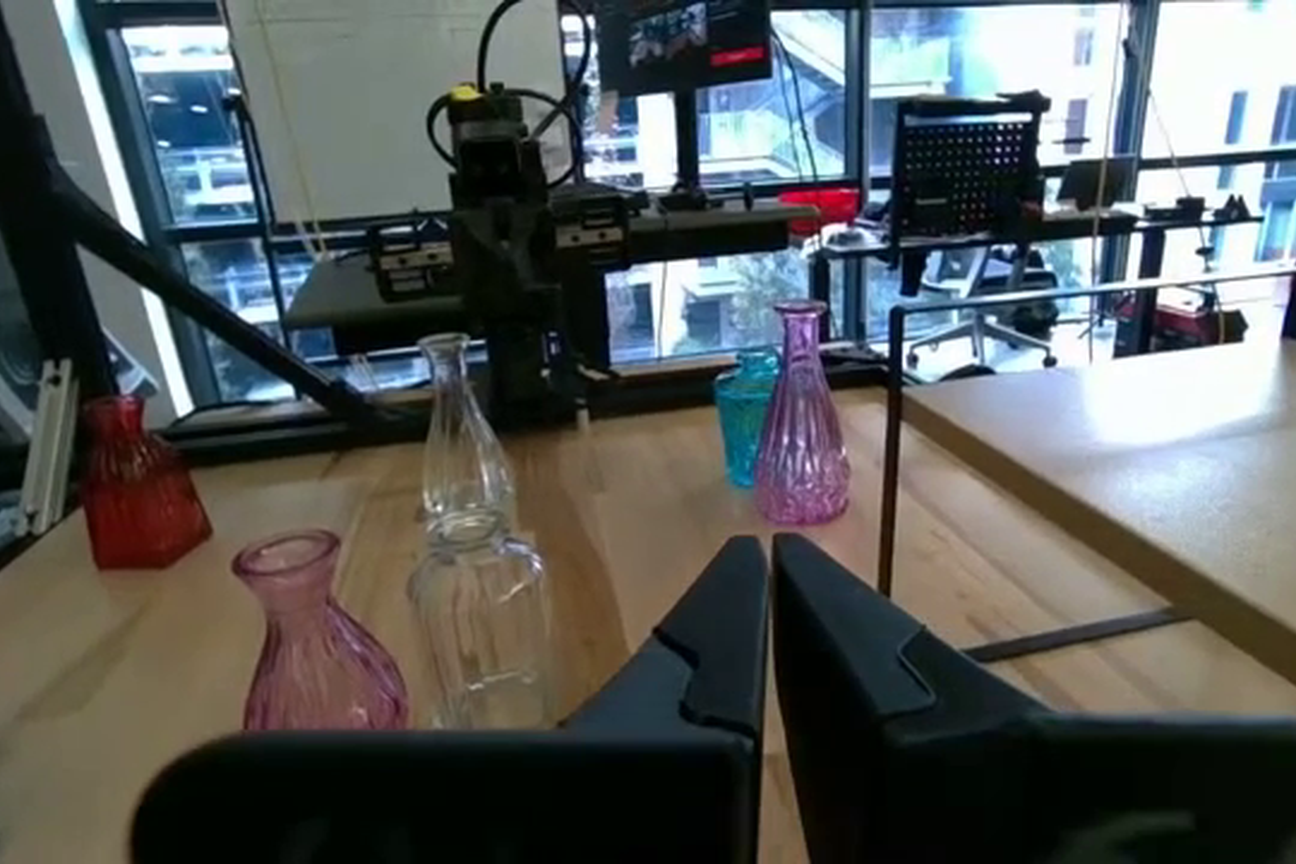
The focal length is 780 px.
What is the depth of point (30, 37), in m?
2.62
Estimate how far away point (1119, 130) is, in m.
3.83
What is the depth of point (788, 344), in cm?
50.8
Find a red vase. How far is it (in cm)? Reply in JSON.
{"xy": [145, 517], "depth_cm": 51.6}
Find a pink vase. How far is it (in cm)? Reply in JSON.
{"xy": [327, 685], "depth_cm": 29.7}
